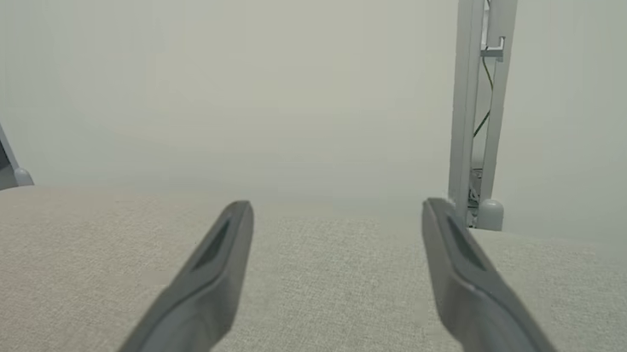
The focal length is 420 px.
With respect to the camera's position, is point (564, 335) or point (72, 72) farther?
point (72, 72)

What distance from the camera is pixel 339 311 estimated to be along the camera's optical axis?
31.6cm

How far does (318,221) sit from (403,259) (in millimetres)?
117

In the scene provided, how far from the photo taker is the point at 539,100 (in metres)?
0.595

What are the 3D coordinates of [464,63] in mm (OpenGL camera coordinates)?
(221, 165, -607)

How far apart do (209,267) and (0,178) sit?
1948 millimetres

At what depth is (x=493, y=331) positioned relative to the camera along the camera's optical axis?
0.070m

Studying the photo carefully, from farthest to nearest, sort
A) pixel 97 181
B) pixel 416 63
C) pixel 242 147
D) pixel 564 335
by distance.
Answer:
pixel 97 181, pixel 242 147, pixel 416 63, pixel 564 335

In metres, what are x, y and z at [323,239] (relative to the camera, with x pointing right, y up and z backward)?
(0.010, -0.063, -0.417)

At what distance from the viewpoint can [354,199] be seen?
76.0 centimetres

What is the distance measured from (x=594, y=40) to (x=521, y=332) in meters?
0.612

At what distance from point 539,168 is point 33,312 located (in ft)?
2.167

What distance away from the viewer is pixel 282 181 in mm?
804

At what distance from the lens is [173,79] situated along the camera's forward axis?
77.9 cm

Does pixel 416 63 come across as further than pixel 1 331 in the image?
Yes

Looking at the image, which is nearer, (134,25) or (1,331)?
(1,331)

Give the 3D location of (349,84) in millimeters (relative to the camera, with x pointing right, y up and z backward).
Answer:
(57, 147, -677)

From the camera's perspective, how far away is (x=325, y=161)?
0.754 meters

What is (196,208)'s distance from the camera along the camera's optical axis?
0.507 metres

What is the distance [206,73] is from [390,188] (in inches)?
15.14

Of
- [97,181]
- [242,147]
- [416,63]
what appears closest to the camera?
[416,63]

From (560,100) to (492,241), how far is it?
0.998 ft

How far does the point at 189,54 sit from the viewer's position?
0.745 metres
